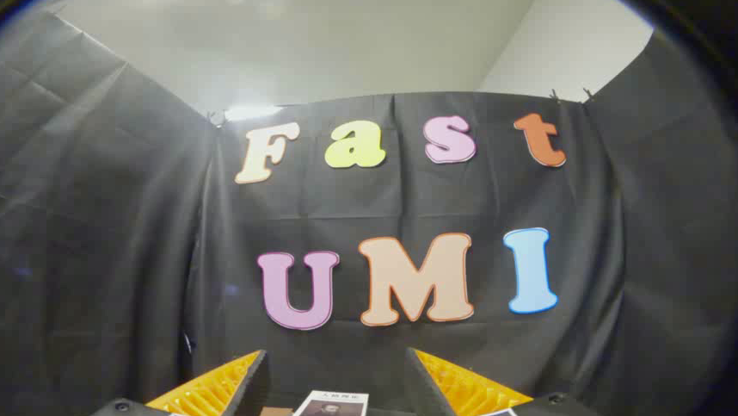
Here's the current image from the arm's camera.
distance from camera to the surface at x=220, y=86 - 153.2 cm
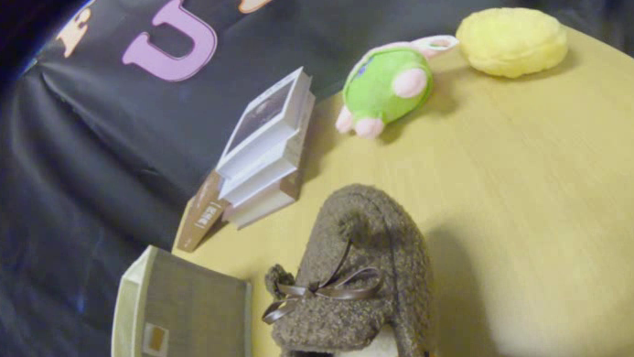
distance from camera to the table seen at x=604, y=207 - 16.9 cm
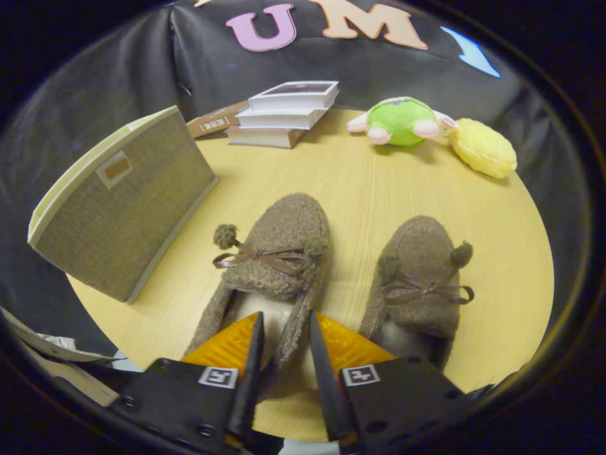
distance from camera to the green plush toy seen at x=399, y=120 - 29.5 cm
